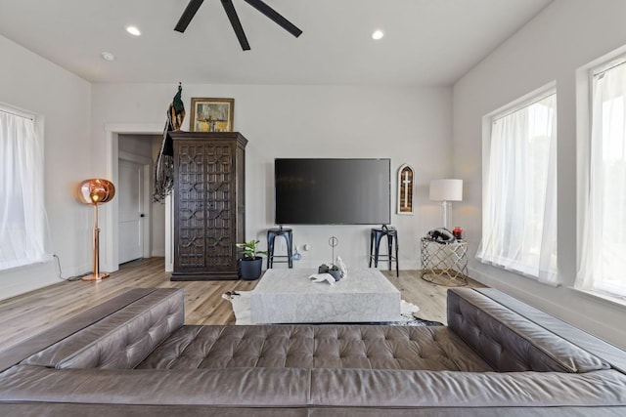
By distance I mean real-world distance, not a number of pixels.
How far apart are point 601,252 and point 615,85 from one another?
1.31 metres

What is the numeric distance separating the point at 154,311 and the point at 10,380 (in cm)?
68

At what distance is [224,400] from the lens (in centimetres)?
59

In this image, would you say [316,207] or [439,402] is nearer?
[439,402]

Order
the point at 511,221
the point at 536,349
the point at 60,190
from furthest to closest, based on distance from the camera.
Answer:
the point at 60,190, the point at 511,221, the point at 536,349

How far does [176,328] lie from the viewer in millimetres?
1510

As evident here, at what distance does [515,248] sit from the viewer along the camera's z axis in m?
3.03

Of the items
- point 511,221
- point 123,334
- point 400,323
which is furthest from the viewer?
point 511,221

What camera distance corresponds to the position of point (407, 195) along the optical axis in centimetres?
426

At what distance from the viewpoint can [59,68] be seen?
3.62m

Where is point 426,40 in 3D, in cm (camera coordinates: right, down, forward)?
(131, -194, 306)

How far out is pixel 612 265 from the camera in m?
2.05

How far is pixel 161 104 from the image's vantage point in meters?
4.16

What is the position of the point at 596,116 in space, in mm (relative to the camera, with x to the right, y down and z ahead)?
(2308, -749, 2166)

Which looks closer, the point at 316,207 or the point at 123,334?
the point at 123,334

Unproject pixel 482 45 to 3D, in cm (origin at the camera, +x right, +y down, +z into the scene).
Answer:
(202, -194, 316)

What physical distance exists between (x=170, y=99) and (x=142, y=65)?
0.59 metres

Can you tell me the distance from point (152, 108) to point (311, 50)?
8.83 ft

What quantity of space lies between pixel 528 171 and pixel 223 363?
11.2 feet

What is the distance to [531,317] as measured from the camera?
114 centimetres

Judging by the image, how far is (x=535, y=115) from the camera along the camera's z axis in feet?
9.23

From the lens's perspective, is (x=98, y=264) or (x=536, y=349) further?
(x=98, y=264)

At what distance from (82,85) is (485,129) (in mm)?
5839
